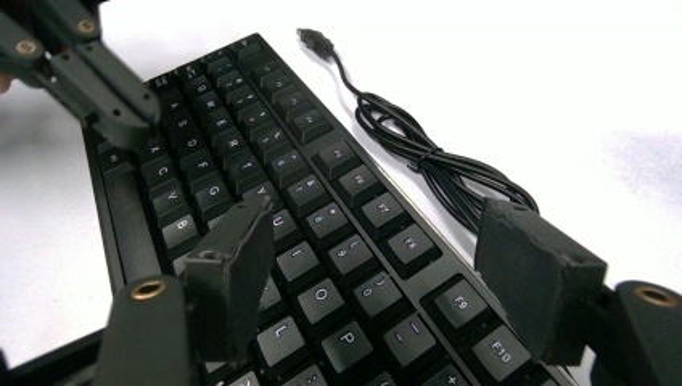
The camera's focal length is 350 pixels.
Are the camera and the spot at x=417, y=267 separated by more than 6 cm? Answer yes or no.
yes

